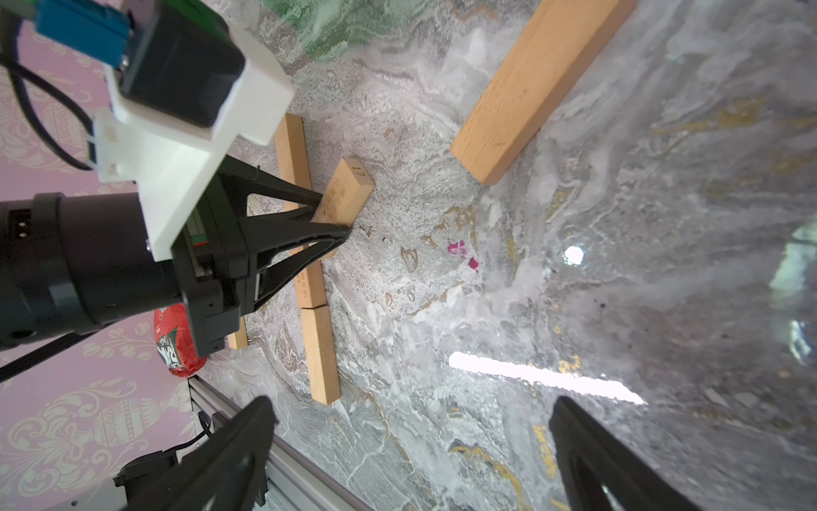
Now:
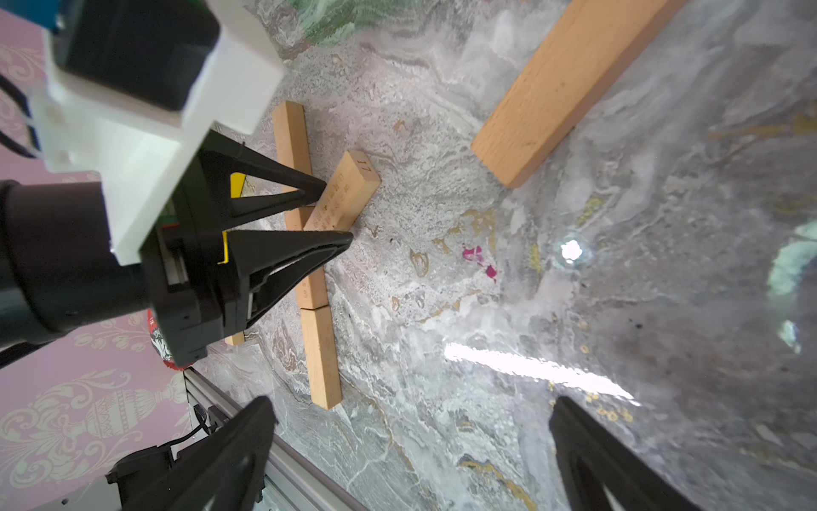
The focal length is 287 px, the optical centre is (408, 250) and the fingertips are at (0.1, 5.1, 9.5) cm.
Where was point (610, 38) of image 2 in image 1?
[562, 51]
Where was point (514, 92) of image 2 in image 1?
[485, 98]
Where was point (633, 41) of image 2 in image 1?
[581, 53]
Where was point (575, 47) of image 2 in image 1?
[534, 59]
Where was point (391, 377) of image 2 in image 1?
[386, 369]
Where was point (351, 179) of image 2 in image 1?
[346, 184]
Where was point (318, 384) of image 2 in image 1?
[317, 381]
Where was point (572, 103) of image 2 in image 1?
[533, 107]
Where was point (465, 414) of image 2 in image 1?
[454, 400]
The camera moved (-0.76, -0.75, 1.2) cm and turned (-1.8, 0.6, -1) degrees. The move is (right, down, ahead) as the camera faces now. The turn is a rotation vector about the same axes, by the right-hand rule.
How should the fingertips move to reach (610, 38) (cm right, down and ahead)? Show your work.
In image 1: (562, 51)
Lens distortion: small
Corrected for the turn = (562, 51) rotated by (1.8, -0.6, 1) degrees = (565, 41)
Disparity in x = 565 − 610 = -45 px
Pixels from centre = 565 − 408 = 157 px
Depth = (focal length × move right − pixels from centre × move ahead) ÷ disparity = (287 × (-0.76) − 157 × 1.2) ÷ (-45) = (-218.12 − 188.4) ÷ (-45) = -406.52 ÷ (-45) = 9.0 cm
Right of the camera ≈ 6.4 cm
Down from the camera ≈ -6.2 cm
From the fingertips = (right, down, depth) − fingertips = (6.4, -6.2, 9.0) − (0.1, 5.1, 9.5) = (6.3, -11.3, -0.5) cm
If I closed now, would that point be between the fingertips? no
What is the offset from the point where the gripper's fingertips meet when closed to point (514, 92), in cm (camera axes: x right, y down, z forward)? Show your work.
In image 1: (485, 98)
Lens distortion: small
Corrected for the turn = (485, 98) rotated by (1.8, -0.6, 1) degrees = (486, 88)
Disparity in x = 486 − 514 = -28 px
Pixels from centre = 486 − 408 = 78 px
Depth = (focal length × move right − pixels from centre × move ahead) ÷ disparity = (287 × (-0.76) − 78 × 1.2) ÷ (-28) = (-218.12 − 93.6) ÷ (-28) = -311.72 ÷ (-28) = 11.1 cm
Right of the camera ≈ 4.1 cm
Down from the camera ≈ -5.7 cm
From the fingertips = (right, down, depth) − fingertips = (4.1, -5.7, 11.1) − (0.1, 5.1, 9.5) = (4.0, -10.8, 1.6) cm
If I closed now, would that point be between the fingertips? no
